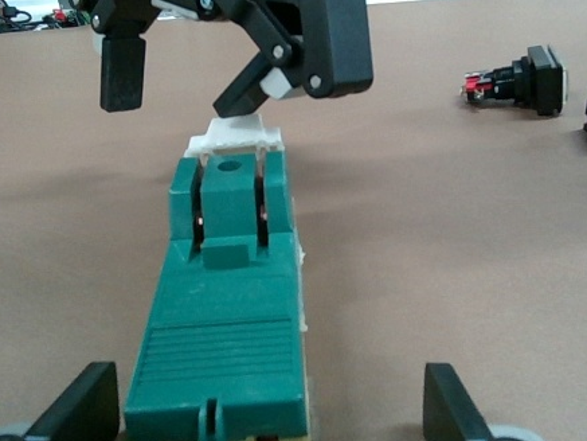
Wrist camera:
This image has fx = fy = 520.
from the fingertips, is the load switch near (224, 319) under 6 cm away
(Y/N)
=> Y
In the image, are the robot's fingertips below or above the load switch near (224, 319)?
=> below
